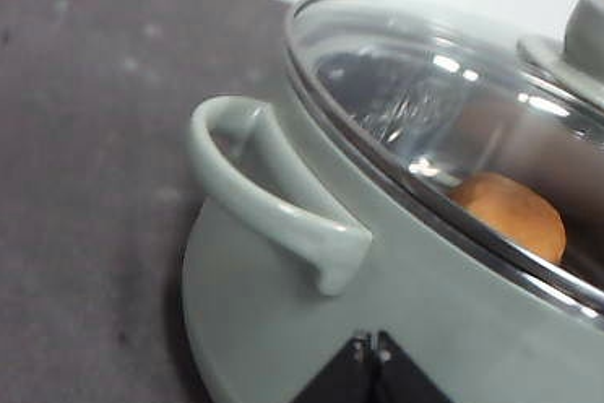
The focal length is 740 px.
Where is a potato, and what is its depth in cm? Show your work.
Pixel: (509, 218)
Endpoints: (467, 182), (565, 242)
Size in the image = √((565 − 467)² + (242 − 182)²) = 115 px
Actual size ≈ 5.2 cm
Distance from the camera = focal length × actual size / size in the image = 740 × 5.2 / 115 = 33.5 cm
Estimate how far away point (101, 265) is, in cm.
33.2
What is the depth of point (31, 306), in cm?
29.6
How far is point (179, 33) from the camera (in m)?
0.584
